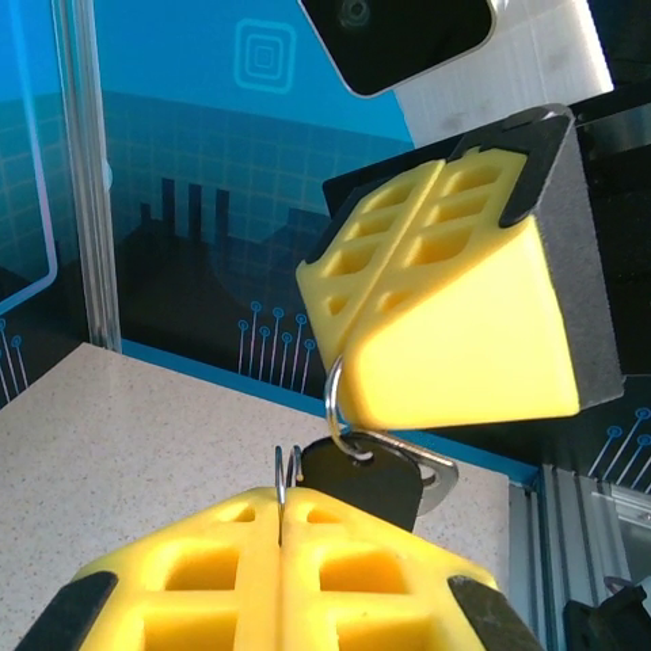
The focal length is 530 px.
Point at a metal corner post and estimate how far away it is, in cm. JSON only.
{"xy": [67, 21], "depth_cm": 65.2}
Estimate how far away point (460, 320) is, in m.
0.083
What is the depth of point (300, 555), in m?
0.068
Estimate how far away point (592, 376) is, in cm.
9.5
